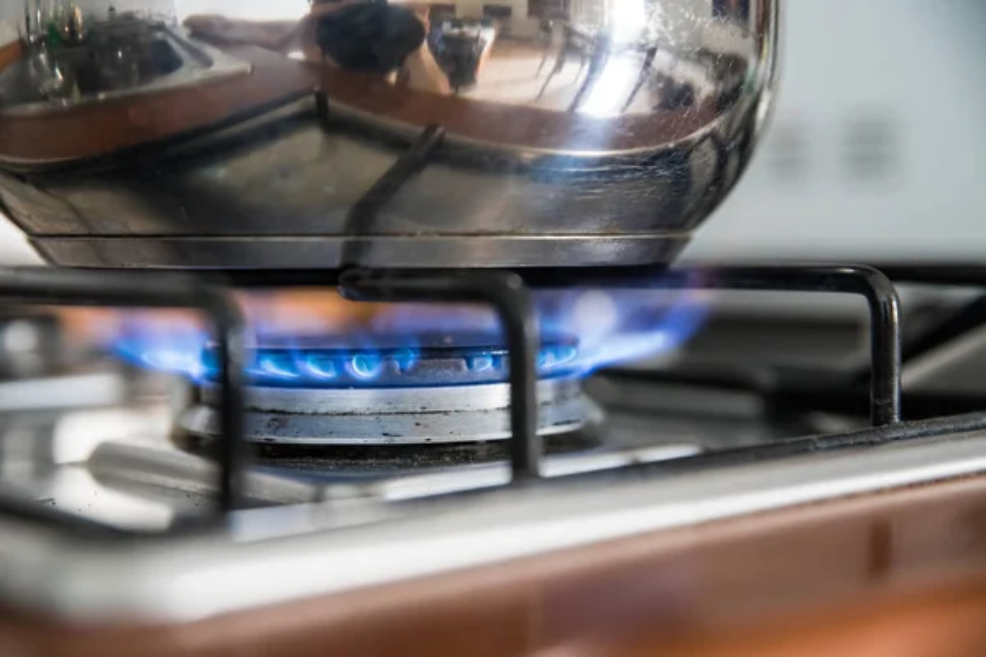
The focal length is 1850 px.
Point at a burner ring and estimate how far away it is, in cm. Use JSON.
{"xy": [393, 413], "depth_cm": 39.0}
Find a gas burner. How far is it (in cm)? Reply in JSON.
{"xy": [393, 393], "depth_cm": 39.0}
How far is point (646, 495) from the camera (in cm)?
32.6
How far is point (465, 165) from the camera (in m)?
0.38
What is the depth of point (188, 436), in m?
0.41
